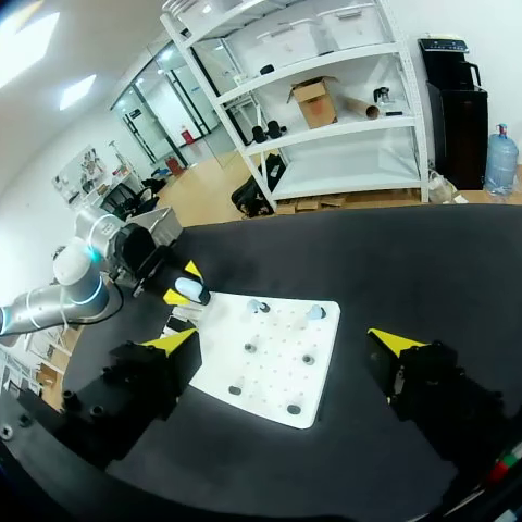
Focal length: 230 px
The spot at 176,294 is 4.5 cm above the tabletop.
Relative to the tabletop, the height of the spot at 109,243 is 16.6 cm.
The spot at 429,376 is 17.9 cm above the tabletop.
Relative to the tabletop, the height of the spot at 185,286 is 5.4 cm.
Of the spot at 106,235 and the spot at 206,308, the spot at 206,308 is lower.
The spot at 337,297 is 0.0 cm above the tabletop.
